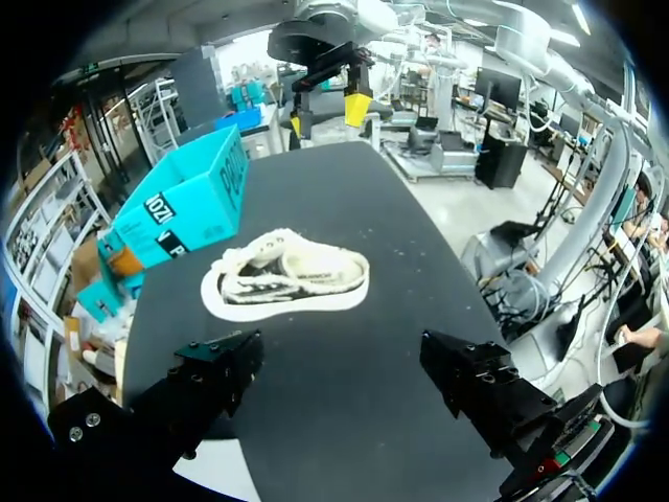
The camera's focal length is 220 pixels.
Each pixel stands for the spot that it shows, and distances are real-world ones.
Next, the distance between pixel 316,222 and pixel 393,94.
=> 399.1 centimetres
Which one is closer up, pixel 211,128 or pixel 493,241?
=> Pixel 493,241
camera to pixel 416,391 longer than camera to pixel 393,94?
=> No
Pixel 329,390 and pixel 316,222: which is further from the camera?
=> Pixel 316,222
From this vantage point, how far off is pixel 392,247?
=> 38.3 centimetres
